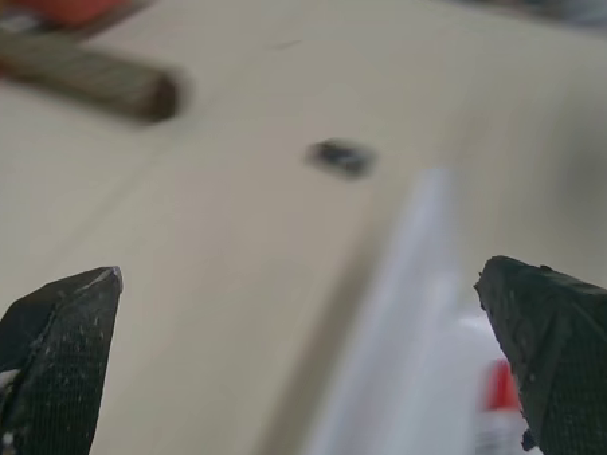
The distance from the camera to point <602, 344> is 7 centimetres.
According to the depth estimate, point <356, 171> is 38 centimetres from the camera.
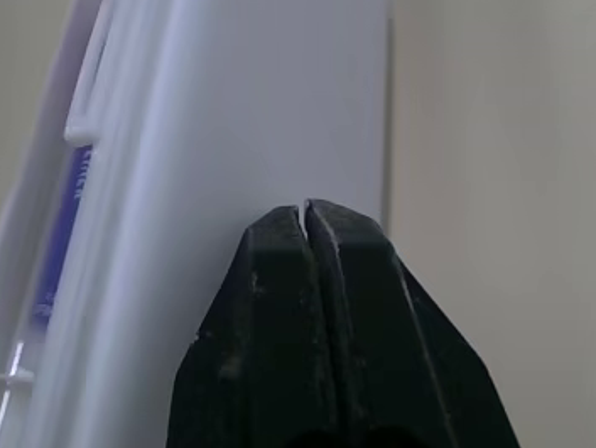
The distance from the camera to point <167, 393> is 8 centimetres.
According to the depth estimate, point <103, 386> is 7 centimetres from the camera.
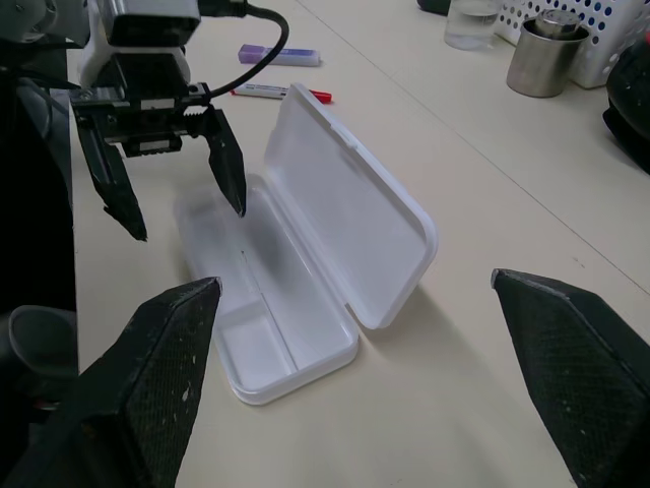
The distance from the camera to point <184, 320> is 8 centimetres.
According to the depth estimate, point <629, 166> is 41 centimetres from the camera.
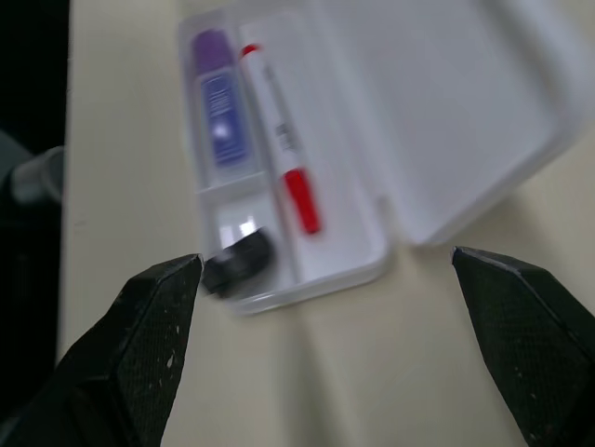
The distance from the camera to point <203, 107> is 22 centimetres.
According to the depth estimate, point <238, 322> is 17 centimetres from the camera.
